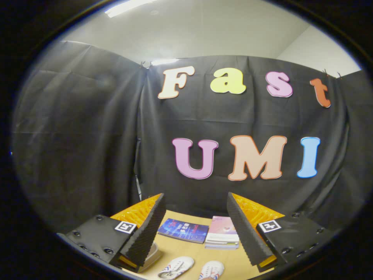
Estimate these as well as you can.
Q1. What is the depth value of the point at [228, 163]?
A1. In this image, the depth of the point at [228, 163] is roughly 71.1cm.

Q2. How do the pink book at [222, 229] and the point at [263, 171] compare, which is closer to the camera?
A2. Depth-wise, of the pink book at [222, 229] and the point at [263, 171], the nearer is the pink book at [222, 229].

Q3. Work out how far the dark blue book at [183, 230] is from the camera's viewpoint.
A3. Along the camera's viewing axis, the dark blue book at [183, 230] is 51.7cm out.

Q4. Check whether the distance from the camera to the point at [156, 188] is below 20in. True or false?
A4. false

